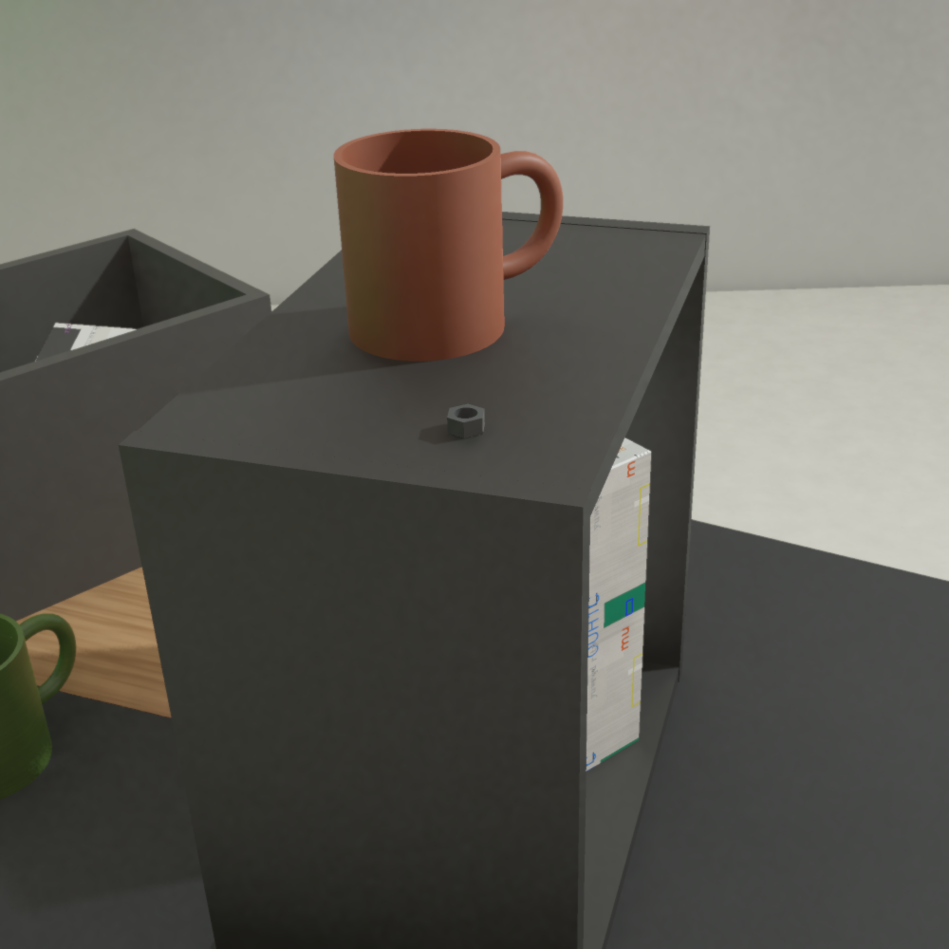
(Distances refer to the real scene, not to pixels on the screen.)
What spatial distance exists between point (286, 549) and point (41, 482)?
42.6cm

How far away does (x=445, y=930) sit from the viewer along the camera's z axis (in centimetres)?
54.3

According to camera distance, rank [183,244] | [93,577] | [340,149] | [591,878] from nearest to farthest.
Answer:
[340,149]
[591,878]
[93,577]
[183,244]

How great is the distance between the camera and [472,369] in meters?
0.512

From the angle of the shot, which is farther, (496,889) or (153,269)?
(153,269)

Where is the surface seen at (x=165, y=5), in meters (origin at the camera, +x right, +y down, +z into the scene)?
(-0.810, -1.230, 3.349)

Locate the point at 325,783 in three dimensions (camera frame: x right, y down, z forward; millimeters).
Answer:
(-61, 126, 520)

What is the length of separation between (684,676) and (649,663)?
0.082ft

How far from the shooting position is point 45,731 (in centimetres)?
73.5

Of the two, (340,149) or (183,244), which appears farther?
(183,244)

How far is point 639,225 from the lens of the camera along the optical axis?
653 millimetres

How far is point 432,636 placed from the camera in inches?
18.28

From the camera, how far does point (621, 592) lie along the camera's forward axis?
0.658 metres

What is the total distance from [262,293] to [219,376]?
39.9cm

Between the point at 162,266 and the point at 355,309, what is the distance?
510 millimetres

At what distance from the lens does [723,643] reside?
815mm

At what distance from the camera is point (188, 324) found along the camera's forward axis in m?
0.863
